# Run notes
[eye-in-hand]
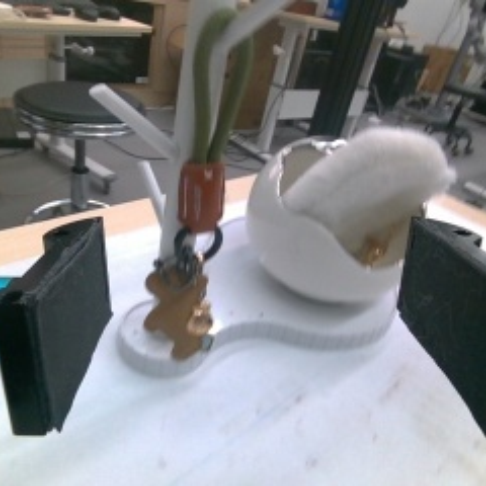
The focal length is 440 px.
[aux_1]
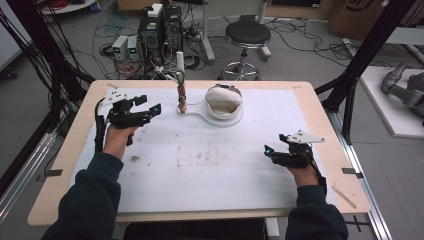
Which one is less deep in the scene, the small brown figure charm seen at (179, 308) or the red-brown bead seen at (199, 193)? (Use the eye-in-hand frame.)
the red-brown bead
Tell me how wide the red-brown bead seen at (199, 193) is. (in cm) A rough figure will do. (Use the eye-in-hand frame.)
2 cm
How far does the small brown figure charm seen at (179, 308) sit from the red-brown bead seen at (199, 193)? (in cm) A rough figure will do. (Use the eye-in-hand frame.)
7 cm
